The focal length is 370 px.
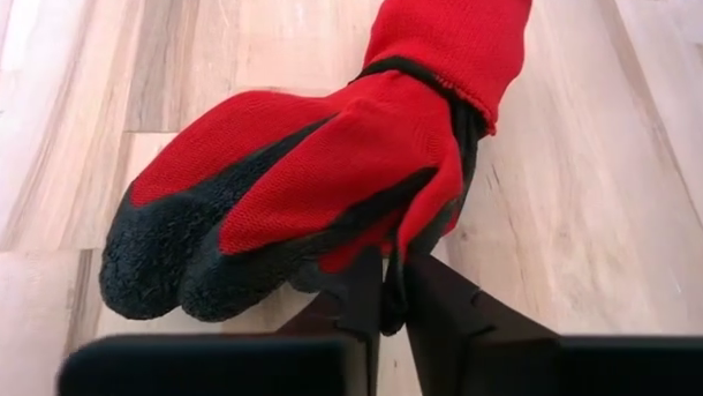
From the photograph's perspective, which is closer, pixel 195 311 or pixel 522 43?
pixel 195 311

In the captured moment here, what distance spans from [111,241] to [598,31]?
271 millimetres

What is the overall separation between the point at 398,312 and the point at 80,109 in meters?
0.161

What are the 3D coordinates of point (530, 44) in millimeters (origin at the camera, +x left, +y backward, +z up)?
(-103, -210, 88)

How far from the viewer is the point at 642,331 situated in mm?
159

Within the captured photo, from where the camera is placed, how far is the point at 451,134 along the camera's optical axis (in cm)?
12.0

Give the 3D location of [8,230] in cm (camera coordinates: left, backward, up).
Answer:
(12.9, -14.1, -1.2)

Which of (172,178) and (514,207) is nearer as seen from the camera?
(172,178)

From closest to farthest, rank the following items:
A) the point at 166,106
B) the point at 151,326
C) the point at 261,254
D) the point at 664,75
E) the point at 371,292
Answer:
the point at 371,292, the point at 261,254, the point at 151,326, the point at 166,106, the point at 664,75

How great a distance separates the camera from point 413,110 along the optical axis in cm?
11.9

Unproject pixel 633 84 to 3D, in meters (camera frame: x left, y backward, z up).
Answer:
(-0.163, -0.210, 0.065)

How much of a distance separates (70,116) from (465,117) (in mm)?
163

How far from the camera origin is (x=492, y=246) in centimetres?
16.4

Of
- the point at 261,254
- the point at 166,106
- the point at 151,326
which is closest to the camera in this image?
the point at 261,254

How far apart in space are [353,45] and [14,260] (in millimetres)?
170

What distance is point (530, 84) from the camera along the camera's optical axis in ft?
0.655

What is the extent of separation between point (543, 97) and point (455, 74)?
9.5 cm

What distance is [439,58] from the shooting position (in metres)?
0.132

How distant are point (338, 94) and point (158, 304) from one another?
82 millimetres

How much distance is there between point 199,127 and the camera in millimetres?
106

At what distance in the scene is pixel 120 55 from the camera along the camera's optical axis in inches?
6.84

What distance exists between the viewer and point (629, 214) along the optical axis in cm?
17.9

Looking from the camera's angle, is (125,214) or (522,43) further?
(522,43)
